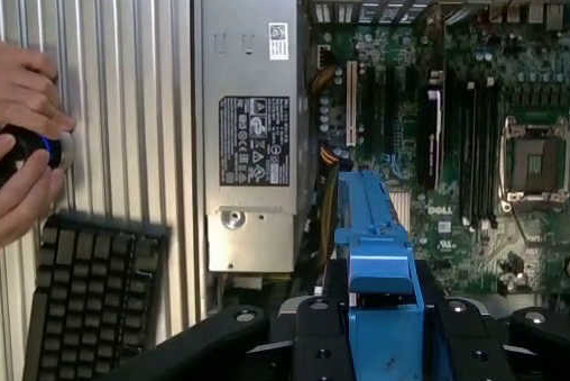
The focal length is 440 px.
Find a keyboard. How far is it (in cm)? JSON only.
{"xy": [99, 269], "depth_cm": 45.8}
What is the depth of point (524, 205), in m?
0.47
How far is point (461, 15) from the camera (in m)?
0.39
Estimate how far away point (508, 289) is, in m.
0.47
